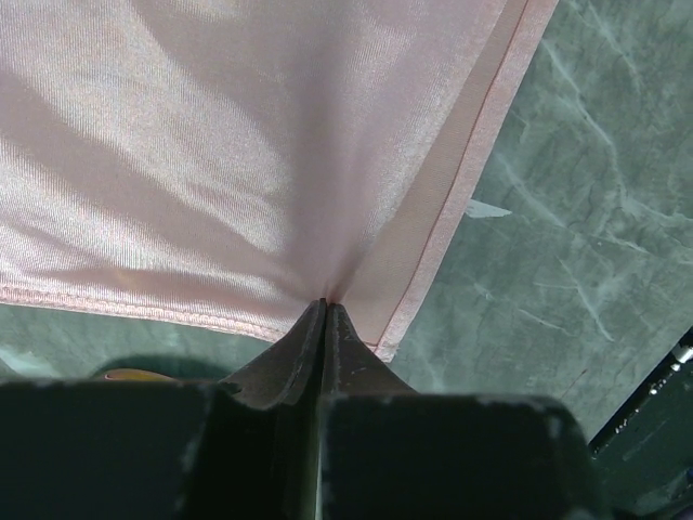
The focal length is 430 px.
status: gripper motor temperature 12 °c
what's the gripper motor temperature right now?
12 °c
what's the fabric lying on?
the fabric is lying on a marble-patterned surface.
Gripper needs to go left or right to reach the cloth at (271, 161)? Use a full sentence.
To grasp the cloth at (271, 161), the jaws have to slide left.
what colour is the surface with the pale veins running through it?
greyish green
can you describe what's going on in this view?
a dark gripper is at the bottom of the view, with its tips closed at a pale pink cloth near one of its corners. the cloth has stitched hems and is spread over a grey-green marbled surface. a bit of something yellowish-orange peeks out by the gripper, and there's a dark edge at the lower right.
